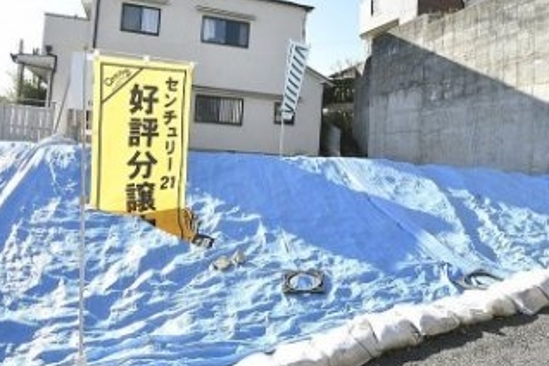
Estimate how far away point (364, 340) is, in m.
3.121
